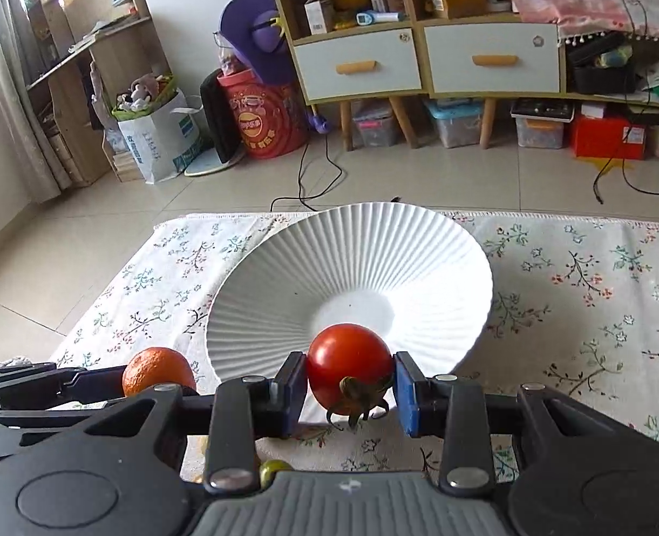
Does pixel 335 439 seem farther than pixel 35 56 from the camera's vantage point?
No

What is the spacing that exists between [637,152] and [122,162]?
202.6 cm

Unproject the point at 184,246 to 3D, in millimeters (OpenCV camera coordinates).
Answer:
(-179, -27, 476)

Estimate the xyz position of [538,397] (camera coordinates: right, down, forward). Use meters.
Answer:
(0.048, 0.030, 0.081)

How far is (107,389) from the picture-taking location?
0.192 meters

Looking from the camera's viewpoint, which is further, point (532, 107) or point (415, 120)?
point (415, 120)

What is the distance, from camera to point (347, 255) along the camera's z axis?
34.4 centimetres

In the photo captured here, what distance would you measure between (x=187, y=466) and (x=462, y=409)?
0.793 ft

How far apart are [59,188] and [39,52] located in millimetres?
879

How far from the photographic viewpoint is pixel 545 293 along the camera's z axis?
11.19 inches

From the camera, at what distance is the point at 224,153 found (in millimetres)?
1418

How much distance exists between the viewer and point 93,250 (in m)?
1.324

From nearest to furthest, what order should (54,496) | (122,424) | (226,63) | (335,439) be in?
(54,496) < (122,424) < (335,439) < (226,63)

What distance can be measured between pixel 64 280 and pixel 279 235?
125.4 centimetres

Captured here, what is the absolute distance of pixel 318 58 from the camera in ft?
3.503

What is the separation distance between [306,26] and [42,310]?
4.145 ft

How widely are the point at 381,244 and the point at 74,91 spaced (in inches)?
85.56

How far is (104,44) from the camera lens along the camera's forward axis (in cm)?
131.5

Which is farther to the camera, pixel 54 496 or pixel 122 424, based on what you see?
pixel 122 424

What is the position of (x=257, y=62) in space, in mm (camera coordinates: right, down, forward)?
(-240, -660, 1166)

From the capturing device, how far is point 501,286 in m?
0.302

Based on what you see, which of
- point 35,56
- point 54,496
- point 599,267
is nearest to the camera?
point 54,496

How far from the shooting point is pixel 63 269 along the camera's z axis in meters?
1.288
